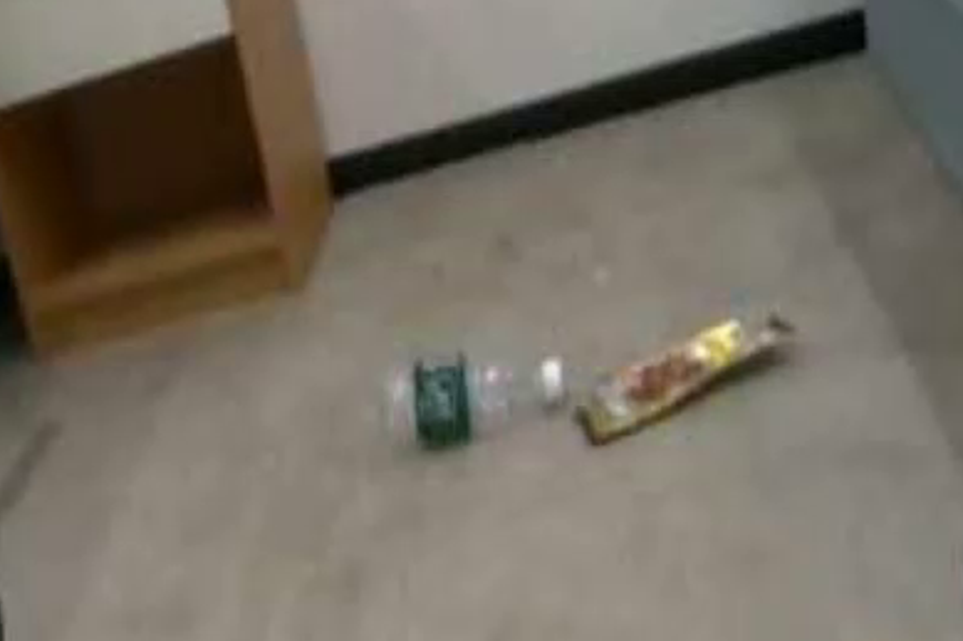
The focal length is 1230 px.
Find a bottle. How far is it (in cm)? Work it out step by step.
Pixel: (446, 399)
Edges: (384, 402), (565, 402)
Size in pixels = 565 − 384 = 181 px
Real size ≈ 18.0 cm
Distance from the camera = focal length × real size / size in pixels = 1230 × 18.0 / 181 = 122.3 cm
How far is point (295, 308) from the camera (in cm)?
163.8
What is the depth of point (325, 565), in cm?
111.0
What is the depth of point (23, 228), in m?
1.735
